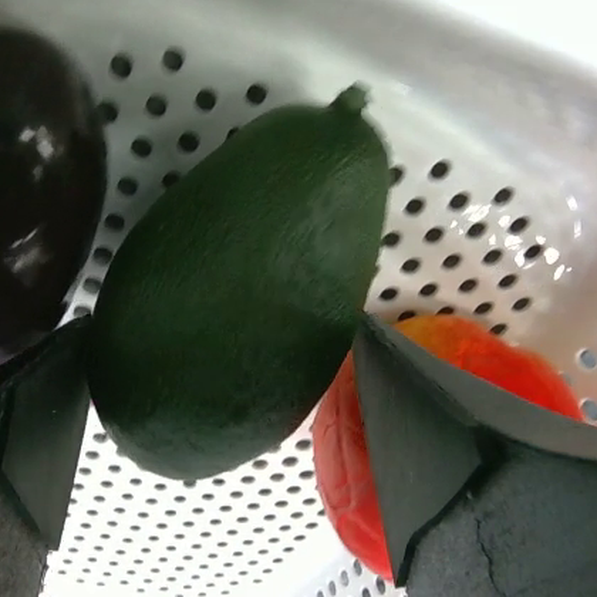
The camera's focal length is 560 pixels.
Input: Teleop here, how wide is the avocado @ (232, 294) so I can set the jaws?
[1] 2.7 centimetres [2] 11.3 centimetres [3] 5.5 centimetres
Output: [3] 5.5 centimetres
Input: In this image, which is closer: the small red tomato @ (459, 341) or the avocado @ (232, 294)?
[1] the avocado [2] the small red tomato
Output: [1] the avocado
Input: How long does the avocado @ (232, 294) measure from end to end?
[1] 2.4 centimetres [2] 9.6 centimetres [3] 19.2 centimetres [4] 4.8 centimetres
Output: [2] 9.6 centimetres
